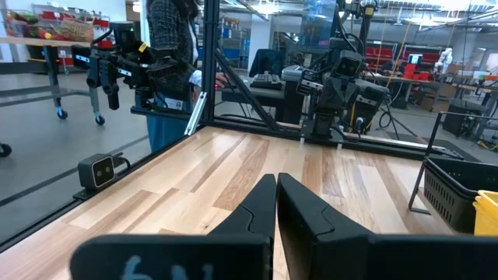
Prompt: The black basket @ <459, 190>: still ahead of the fingertips after they advance 0.34 m in the direction they face? (Y/N)
Response: N

Prompt: The yellow basket @ <485, 204>: still ahead of the fingertips after they advance 0.31 m in the direction they face? (Y/N)
Response: N

Prompt: what sideways move puts the gripper in line with the yellow basket @ <485, 204>? Use a full sentence.
Response: To be in line with the yellow basket @ <485, 204>, the fingertips should slide 0.243 m right.

Prompt: Camera view: the black basket @ <459, 190> left or right of the gripper? Use a full sentence.
Response: With the gripper as reference, the black basket @ <459, 190> sits to the right.

Prompt: For the gripper to line up with the black basket @ <459, 190>, what vertical move in the gripper's own frame is needed? Use a full sentence.
Response: From the hand camera's perspective, the black basket @ <459, 190> is offset from the gripper centerline by 0.110 m down.

